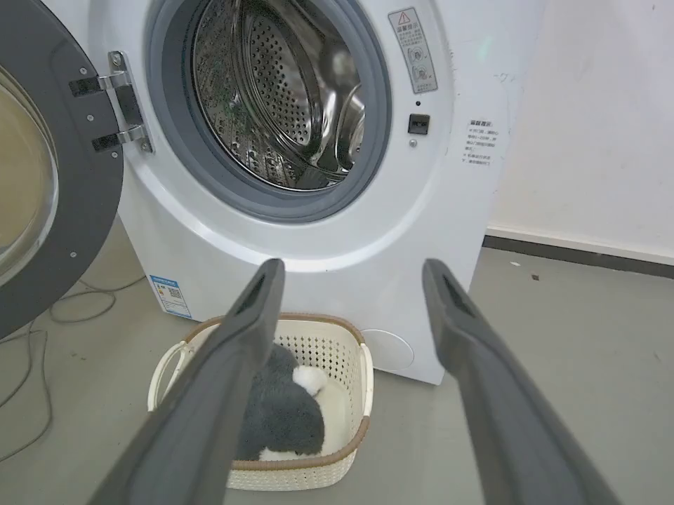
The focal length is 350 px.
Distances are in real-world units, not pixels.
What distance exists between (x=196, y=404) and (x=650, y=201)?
3.495ft

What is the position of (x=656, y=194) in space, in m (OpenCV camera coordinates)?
(0.756, -0.137, 0.766)

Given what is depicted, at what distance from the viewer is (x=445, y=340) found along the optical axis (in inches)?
3.45

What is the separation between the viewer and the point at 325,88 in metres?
0.762

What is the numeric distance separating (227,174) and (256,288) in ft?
1.643

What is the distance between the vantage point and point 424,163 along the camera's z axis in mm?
408

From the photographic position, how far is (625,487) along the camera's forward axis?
49.1cm

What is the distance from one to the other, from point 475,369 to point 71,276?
0.581 meters

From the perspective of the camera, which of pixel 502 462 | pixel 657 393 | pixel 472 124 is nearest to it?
pixel 502 462

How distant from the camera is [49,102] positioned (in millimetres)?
406

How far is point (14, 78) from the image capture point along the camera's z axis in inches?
14.65

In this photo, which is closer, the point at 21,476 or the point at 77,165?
the point at 77,165

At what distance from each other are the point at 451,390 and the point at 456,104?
51.2 centimetres

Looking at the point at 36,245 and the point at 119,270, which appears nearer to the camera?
the point at 36,245

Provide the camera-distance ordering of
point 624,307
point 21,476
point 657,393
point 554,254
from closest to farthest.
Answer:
point 21,476 < point 657,393 < point 624,307 < point 554,254

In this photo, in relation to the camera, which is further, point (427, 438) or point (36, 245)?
point (427, 438)

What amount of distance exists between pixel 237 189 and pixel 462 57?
0.368 metres

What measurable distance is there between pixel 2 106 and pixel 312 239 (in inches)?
15.33

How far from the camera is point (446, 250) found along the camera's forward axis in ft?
1.467

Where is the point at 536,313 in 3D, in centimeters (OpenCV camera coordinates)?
(46.8, 14.2, 78.6)

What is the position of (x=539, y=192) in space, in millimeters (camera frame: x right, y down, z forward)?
(514, -152, 850)

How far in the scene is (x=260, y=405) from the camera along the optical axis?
48.7cm

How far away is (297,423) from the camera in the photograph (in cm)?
48.0
